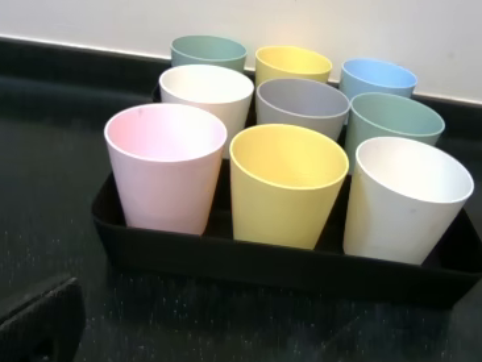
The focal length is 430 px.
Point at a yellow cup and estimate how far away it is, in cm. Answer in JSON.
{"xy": [289, 161], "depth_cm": 32.2}
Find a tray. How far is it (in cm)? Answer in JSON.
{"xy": [210, 256], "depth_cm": 27.9}
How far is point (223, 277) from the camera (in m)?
0.292
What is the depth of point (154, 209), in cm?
28.1
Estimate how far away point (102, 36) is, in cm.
50.8
